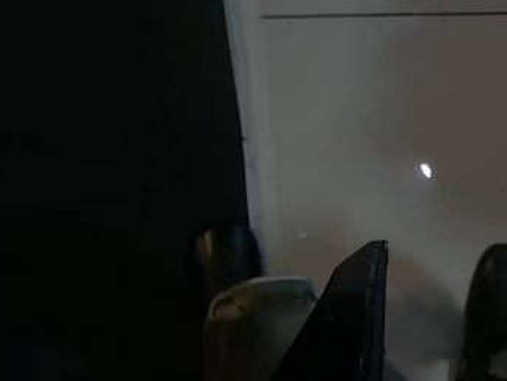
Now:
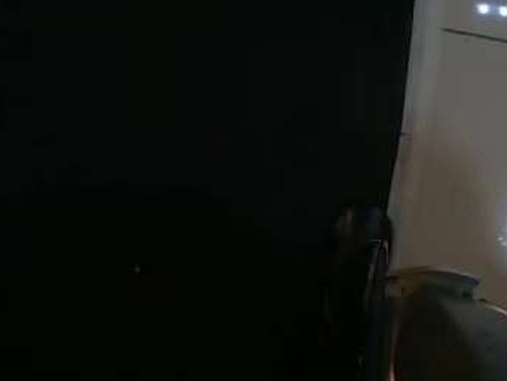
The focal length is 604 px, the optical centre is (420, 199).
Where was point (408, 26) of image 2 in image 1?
[220, 20]
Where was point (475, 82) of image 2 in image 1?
[310, 65]
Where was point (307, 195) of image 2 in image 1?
[156, 230]
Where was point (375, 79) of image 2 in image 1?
[198, 87]
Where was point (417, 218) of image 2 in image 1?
[284, 222]
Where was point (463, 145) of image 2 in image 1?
[313, 134]
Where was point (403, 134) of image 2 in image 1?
[246, 139]
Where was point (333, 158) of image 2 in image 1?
[175, 183]
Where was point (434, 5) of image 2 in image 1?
out of view
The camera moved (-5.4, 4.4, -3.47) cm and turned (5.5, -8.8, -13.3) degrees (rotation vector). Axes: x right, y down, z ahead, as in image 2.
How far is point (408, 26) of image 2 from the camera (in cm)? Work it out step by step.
Match in image 1: (220, 20)
Lens distortion: small
Without the rotation = (220, 20) rotated by (-5.5, 8.8, 13.3) degrees = (358, 58)
Parallax in x = 358 - 408 = -50 px
Pixels from centre = 358 - 420 = -62 px
Depth = (focal length · move right - pixels from centre · move ahead) / parallax = (604 · (-5.4) - (-62) · (-3.47)) / (-50) = (-3261.6 - 215.14) / (-50) = -3476.74 / (-50) = 69.5 cm
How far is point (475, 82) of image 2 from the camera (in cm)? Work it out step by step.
Match in image 1: (310, 65)
Lens distortion: small
Without the rotation = (310, 65) rotated by (-5.5, 8.8, 13.3) degrees = (430, 115)
Parallax in x = 430 - 475 = -45 px
Pixels from centre = 430 - 420 = 10 px
Depth = (focal length · move right - pixels from centre · move ahead) / parallax = (604 · (-5.4) - 10 · (-3.47)) / (-45) = (-3261.6 - (-34.7)) / (-45) = -3226.9 / (-45) = 71.7 cm
